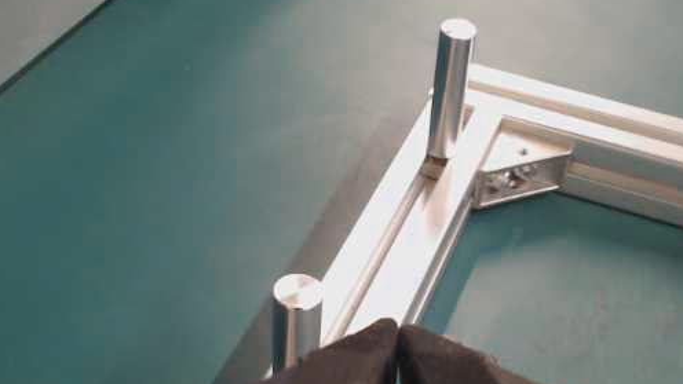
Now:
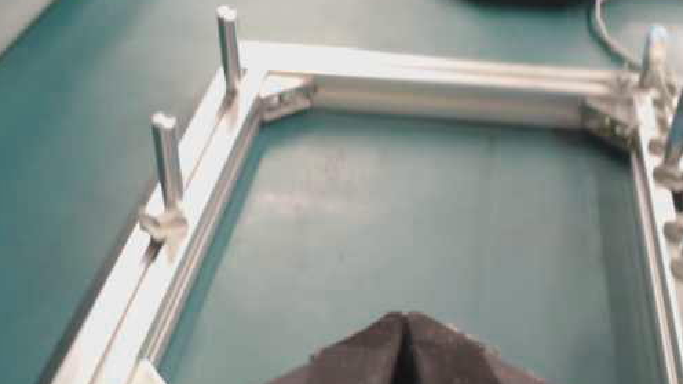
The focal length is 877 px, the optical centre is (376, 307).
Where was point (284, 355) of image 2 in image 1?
out of view
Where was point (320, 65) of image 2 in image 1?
[587, 124]
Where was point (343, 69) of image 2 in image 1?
[627, 142]
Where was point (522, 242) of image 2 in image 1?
out of view
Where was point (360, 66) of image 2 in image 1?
[655, 141]
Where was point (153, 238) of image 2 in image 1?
out of view
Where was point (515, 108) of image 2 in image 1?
out of view
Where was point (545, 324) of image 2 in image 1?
out of view
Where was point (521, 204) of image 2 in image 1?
out of view
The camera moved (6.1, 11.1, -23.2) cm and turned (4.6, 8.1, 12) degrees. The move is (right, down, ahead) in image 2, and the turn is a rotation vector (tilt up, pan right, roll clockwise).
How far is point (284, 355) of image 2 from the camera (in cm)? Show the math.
Same point in image 1: out of view, so can't triangulate
Estimated depth ≈ 42.9 cm
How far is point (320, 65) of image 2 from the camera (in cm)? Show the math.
Same point in image 1: (587, 124)
Lens distortion: small
Without the rotation = (587, 124) rotated by (-4.6, -8.1, -12) degrees = (424, 173)
Disparity in y = 173 - 65 = 108 px
Pixels from centre = 173 - 307 = -134 px
Depth = (focal length × move down - pixels from centre × move ahead) / disparity = (877 × 11.1 - (-134) × (-23.2)) / 108 = (9734.7 - 3108.8) / 108 = 6625.9 / 108 = 61.4 cm
